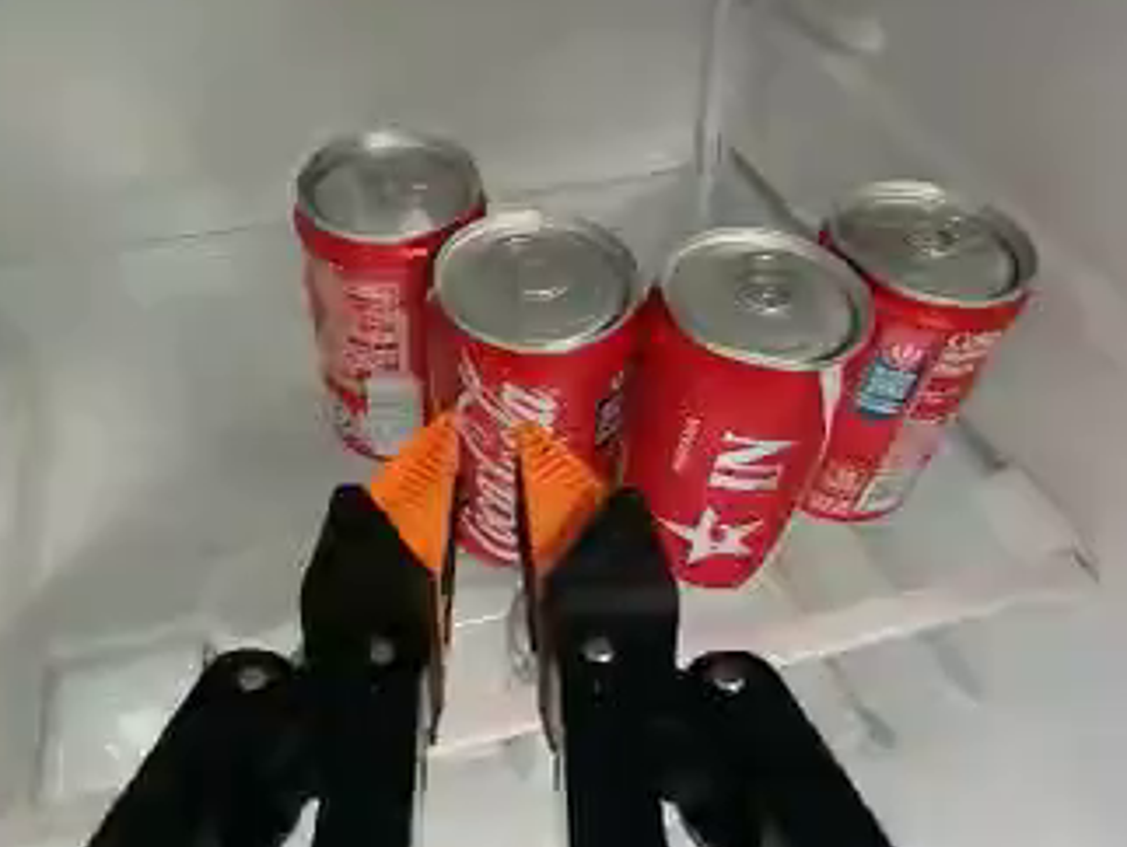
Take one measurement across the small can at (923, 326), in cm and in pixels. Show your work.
Real size: about 9.3 cm
Edges: (914, 479), (933, 182)
Size in the image = sqrt((933 - 914)^2 + (479 - 182)^2) = 298 px
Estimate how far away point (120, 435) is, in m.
0.449
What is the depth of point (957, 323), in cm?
21.8
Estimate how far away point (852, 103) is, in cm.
34.4
